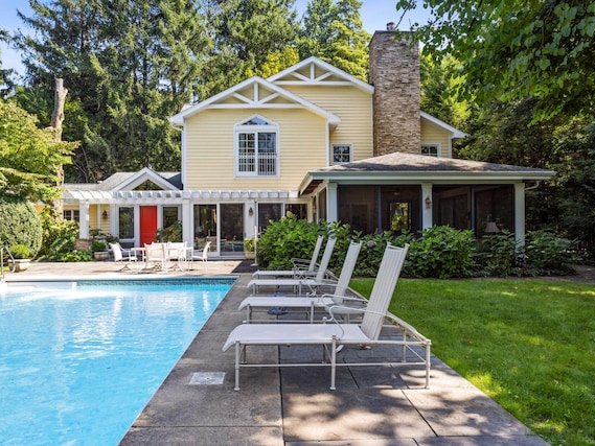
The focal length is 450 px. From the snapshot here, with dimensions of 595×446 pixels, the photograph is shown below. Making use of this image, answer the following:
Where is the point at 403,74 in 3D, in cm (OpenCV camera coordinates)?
(410, -578, 1758)

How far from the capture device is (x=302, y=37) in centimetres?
3491

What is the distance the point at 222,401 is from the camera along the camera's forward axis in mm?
3236

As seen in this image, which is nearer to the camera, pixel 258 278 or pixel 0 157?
pixel 258 278

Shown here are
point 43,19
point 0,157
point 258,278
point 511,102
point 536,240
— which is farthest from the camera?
point 43,19

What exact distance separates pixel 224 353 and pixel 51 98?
30.7m

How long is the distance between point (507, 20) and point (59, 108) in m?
19.2

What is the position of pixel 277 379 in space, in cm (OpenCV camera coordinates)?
(-17, 131, 374)

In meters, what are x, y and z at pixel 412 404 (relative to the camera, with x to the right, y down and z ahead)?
(0.83, 1.31, 3.25)

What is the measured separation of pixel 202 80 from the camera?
105ft

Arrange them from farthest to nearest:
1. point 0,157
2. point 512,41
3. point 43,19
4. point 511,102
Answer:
point 43,19
point 511,102
point 0,157
point 512,41

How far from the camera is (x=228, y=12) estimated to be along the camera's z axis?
34.6 m

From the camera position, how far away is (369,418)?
3005 mm

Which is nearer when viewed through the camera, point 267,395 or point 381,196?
point 267,395

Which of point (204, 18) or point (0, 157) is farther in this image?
point (204, 18)

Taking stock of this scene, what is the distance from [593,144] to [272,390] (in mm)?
15939

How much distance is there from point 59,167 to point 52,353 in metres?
15.1

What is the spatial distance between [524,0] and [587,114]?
94.0 inches

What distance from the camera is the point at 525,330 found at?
5676 mm

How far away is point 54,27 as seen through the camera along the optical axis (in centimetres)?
3102

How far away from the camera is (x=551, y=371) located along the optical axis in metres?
4.15

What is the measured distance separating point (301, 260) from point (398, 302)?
2.67m

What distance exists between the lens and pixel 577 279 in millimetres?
10413
